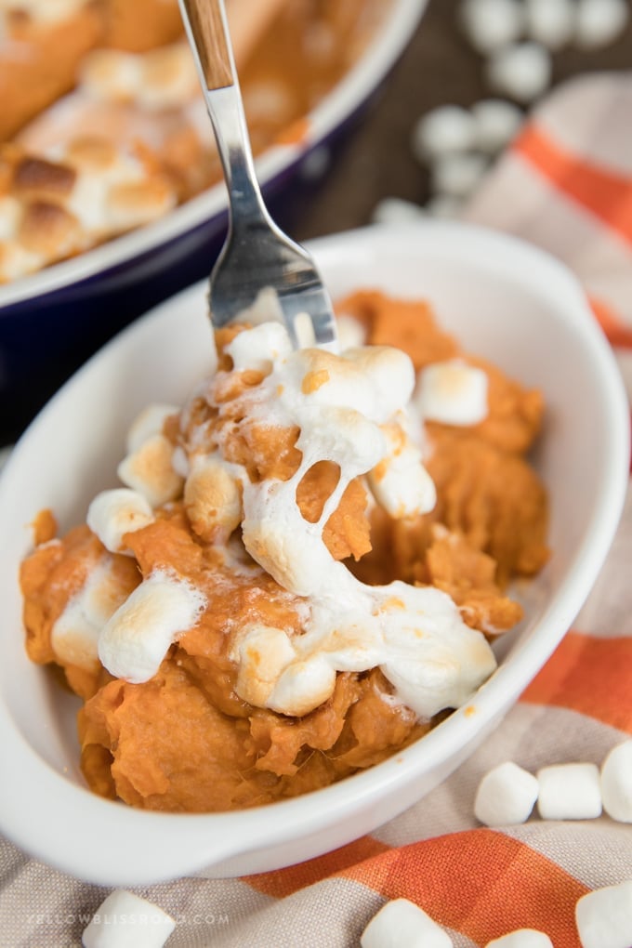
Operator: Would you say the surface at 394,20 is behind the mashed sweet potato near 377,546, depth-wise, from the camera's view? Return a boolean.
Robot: True
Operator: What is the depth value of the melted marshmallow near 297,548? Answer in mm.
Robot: 290 millimetres
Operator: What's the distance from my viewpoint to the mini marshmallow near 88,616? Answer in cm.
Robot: 30.9 centimetres
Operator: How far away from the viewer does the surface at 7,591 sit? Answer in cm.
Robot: 31.9 centimetres
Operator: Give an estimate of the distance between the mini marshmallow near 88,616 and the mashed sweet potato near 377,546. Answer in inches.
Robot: 2.4 inches
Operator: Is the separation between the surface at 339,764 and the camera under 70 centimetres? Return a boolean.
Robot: True
